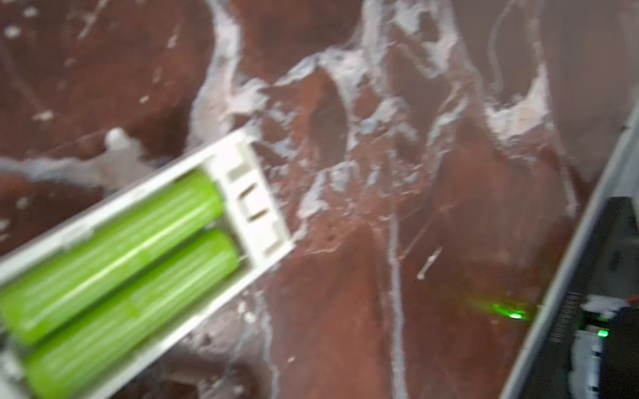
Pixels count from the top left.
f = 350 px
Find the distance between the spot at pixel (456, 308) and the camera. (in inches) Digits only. 6.5
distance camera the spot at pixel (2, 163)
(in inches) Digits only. 2.5
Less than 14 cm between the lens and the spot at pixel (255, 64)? yep
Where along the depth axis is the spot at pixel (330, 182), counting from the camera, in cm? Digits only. 12.2
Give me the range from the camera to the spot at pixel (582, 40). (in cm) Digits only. 25.1
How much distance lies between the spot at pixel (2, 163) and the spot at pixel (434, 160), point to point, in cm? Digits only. 14.6
